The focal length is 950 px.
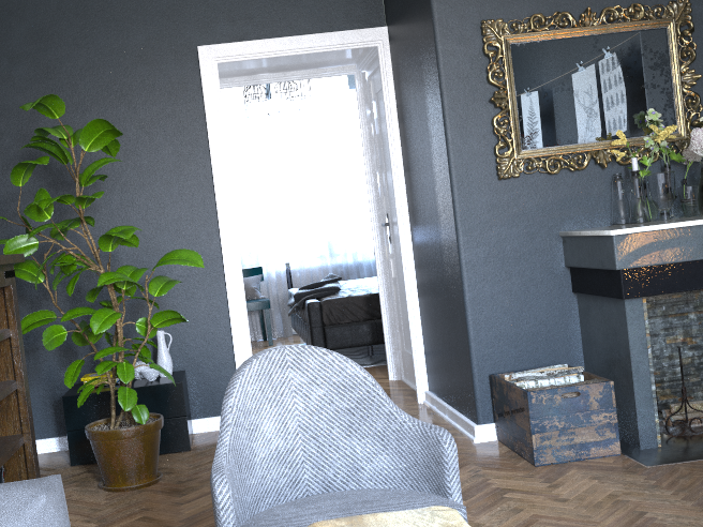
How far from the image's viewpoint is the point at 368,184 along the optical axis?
22.0ft

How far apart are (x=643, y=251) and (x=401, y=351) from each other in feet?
9.00

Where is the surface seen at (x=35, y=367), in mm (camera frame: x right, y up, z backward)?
(-1864, -618, -5496)

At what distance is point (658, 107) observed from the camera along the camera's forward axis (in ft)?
15.7

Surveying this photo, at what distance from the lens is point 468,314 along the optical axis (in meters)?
4.69

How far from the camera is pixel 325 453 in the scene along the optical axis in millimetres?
2605

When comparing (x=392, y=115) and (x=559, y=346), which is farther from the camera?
(x=392, y=115)

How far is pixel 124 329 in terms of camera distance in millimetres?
5564

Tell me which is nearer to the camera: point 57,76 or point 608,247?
point 608,247

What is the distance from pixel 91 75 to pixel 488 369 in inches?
112

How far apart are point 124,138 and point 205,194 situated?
22.7 inches

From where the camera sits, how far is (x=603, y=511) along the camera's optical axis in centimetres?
347

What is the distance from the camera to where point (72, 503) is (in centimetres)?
428

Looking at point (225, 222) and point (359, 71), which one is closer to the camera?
point (225, 222)

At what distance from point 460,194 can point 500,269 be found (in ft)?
1.37

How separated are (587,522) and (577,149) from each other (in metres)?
1.99

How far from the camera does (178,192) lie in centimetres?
559

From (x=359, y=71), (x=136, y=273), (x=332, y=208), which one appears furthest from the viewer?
(x=332, y=208)

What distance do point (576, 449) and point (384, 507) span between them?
6.52 ft

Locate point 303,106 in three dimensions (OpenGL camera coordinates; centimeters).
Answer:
(-52, 169, -1019)

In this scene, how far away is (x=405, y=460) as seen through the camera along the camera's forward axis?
8.38 feet

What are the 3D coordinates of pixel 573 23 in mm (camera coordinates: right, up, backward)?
(1070, 1163, -4690)

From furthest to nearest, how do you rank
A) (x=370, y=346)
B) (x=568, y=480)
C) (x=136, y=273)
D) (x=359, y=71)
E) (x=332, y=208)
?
(x=332, y=208) > (x=370, y=346) > (x=359, y=71) > (x=136, y=273) > (x=568, y=480)
